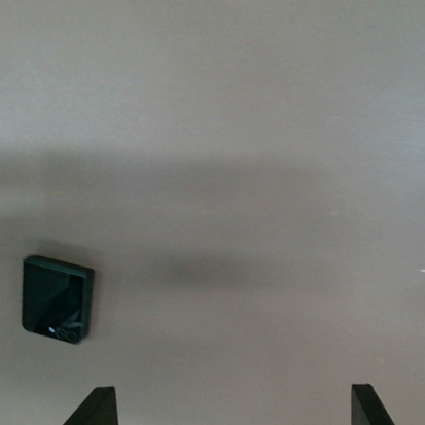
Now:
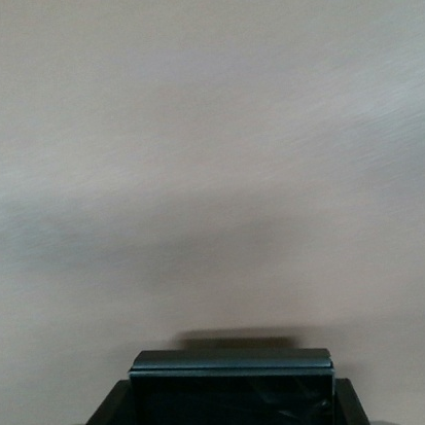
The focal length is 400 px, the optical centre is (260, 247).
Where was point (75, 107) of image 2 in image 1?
[71, 138]
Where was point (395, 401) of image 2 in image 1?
[171, 291]
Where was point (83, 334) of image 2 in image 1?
[56, 226]
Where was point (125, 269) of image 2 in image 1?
[77, 205]
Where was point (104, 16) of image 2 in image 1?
[88, 108]
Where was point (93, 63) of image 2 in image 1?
[81, 123]
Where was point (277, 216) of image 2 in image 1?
[137, 201]
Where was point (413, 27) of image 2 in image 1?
[200, 142]
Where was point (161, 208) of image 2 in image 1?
[95, 185]
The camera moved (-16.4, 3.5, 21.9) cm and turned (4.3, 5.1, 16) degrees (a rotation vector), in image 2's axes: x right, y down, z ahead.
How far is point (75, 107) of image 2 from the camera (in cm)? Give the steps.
In image 1: (71, 138)
Lens distortion: small
Without the rotation = (71, 138) rotated by (-4.3, -5.1, -16) degrees = (9, 228)
Parallax in y = 228 - 107 = 121 px
Pixels from centre = 228 - 247 = -19 px
Depth = (focal length · move down - pixels from centre · move ahead) / parallax = (400 · 3.5 - (-19) · 21.9) / 121 = (1400 - (-416.1)) / 121 = 1816.1 / 121 = 15.0 cm
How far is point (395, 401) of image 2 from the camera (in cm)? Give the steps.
In image 1: (171, 291)
Lens distortion: small
Without the rotation = (171, 291) rotated by (-4.3, -5.1, -16) degrees = (152, 352)
Parallax in x = 152 - 395 = -243 px
Pixels from centre = 152 - 260 = -108 px
Depth = (focal length · move right - pixels from centre · move ahead) / parallax = (400 · (-16.4) - (-108) · 21.9) / (-243) = (-6560 - (-2365.2)) / (-243) = -4194.8 / (-243) = 17.3 cm
